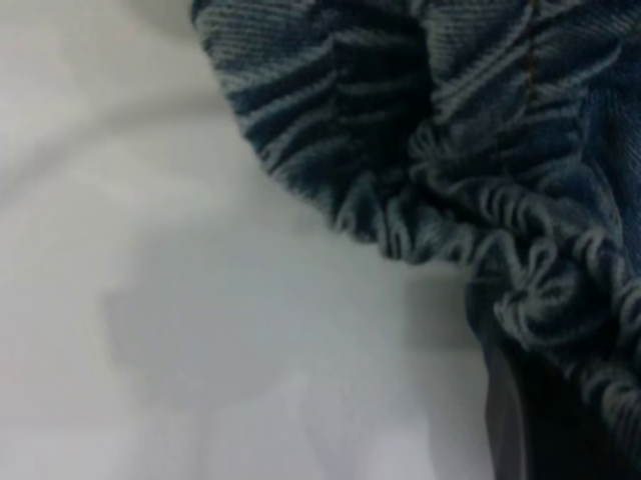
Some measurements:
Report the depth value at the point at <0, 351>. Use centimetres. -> 16.7 centimeters
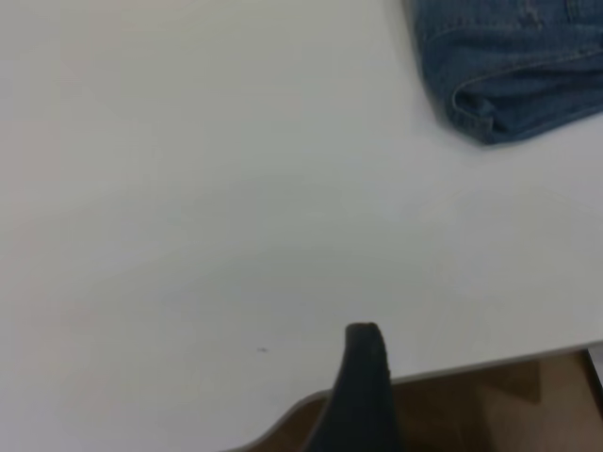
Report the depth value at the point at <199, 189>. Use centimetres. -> 46.1 centimeters
